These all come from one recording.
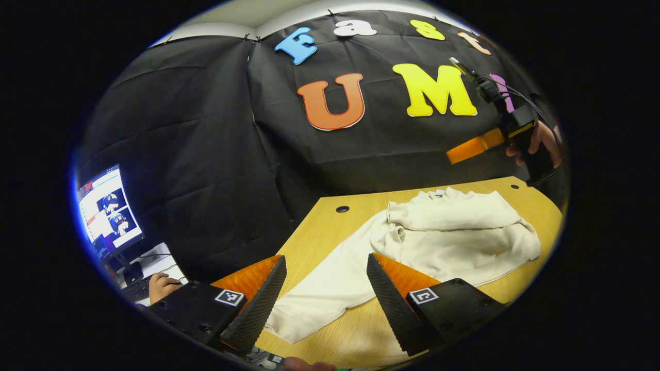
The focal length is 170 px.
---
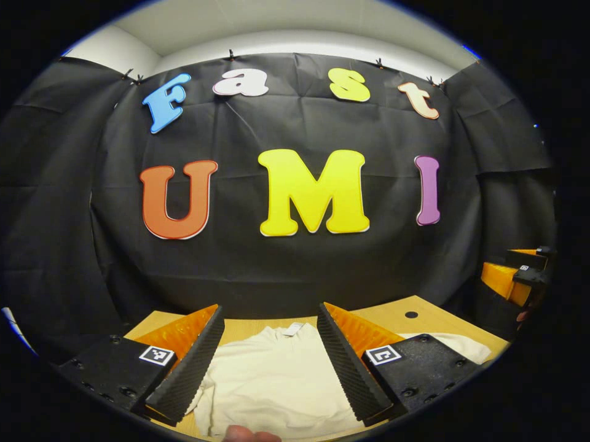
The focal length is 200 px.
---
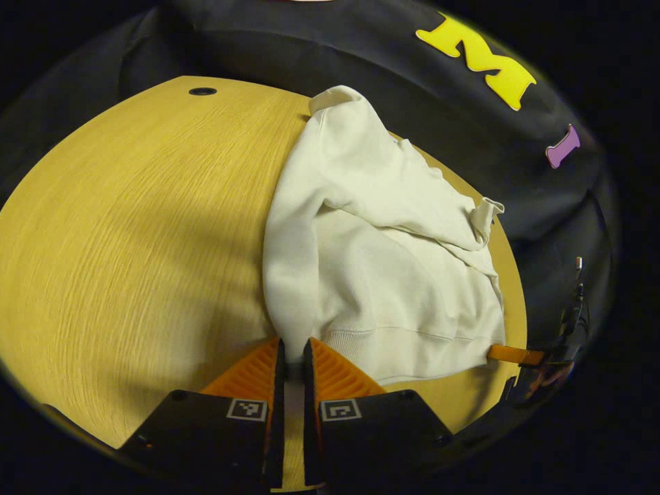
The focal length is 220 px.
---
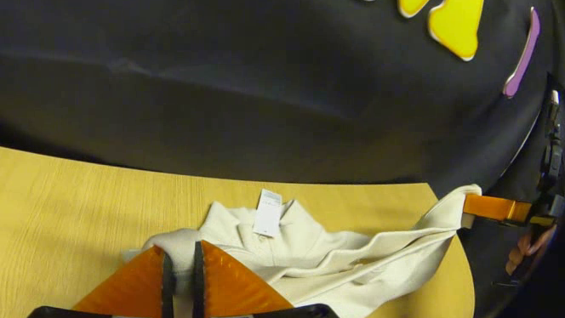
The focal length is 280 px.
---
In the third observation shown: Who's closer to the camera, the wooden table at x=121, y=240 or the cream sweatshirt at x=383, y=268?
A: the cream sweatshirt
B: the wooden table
B
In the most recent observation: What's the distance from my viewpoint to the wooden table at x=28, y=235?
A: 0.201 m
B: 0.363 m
A
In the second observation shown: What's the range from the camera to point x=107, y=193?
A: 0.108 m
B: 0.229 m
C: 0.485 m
C
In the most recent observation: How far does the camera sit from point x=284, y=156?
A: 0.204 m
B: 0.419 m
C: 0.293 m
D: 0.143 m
B
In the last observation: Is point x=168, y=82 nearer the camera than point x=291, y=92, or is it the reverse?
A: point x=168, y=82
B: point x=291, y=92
A
